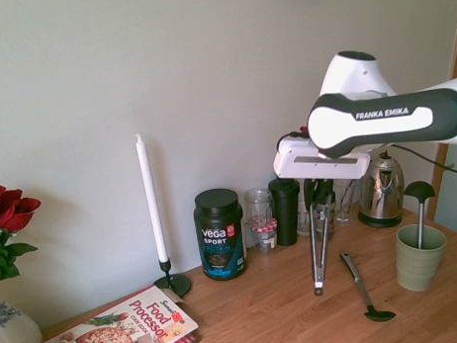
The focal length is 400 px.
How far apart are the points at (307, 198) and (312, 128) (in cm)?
26.6
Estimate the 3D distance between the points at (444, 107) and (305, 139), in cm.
33.4
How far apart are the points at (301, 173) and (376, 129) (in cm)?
27.8
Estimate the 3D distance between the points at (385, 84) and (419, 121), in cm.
18.9
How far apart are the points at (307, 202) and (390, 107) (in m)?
0.381
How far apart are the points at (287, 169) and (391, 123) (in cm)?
29.9
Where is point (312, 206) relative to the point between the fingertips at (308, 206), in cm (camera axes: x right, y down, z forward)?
0.8, 0.1, -1.4
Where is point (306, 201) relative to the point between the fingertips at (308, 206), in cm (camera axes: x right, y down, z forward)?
-0.5, -1.0, -2.0
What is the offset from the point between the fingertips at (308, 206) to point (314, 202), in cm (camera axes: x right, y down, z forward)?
1.2, -0.8, -2.1
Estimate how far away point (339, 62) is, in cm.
66.6
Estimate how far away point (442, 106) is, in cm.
47.8
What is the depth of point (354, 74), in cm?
66.2
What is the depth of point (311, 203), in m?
0.884
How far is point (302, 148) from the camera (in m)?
0.767
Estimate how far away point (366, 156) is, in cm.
81.0
